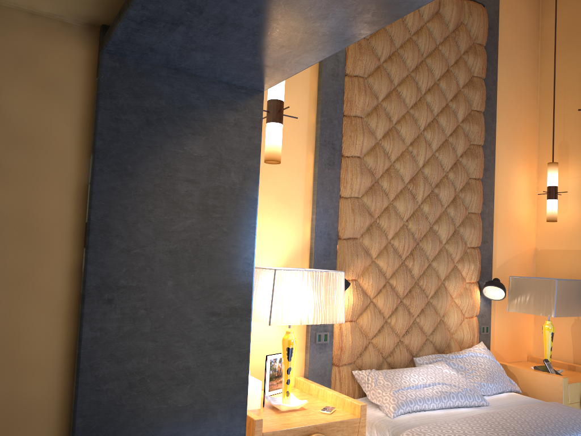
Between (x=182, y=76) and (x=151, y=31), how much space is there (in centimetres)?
31

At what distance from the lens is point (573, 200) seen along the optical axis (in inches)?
179

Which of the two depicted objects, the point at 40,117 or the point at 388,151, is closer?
the point at 40,117

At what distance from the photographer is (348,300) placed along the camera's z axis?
351 centimetres

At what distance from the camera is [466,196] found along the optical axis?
4197 millimetres

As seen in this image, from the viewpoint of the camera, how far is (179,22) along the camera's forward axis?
1354 mm

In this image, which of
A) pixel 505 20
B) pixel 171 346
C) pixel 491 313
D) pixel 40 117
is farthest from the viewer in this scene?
pixel 505 20

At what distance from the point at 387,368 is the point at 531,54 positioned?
11.1ft

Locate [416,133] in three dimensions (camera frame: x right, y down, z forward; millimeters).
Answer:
(976, -737, 3907)

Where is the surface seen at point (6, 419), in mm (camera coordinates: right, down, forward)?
(-823, 552, 1458)

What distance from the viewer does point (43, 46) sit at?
153cm

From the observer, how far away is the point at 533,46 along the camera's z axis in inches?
193

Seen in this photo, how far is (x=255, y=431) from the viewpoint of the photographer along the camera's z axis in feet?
8.03

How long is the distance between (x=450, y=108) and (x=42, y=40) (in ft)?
11.0

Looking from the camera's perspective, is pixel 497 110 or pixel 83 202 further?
pixel 497 110

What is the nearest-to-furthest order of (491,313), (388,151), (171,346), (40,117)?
1. (40,117)
2. (171,346)
3. (388,151)
4. (491,313)

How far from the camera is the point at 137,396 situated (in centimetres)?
162

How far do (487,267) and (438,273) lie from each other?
63 cm

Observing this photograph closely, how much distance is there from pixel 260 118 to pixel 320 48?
46cm

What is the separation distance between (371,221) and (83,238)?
242 centimetres

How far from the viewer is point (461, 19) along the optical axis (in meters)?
4.22

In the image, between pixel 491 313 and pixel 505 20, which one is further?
pixel 505 20

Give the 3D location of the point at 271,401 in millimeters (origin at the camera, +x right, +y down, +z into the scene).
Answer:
(-109, 989, 2878)
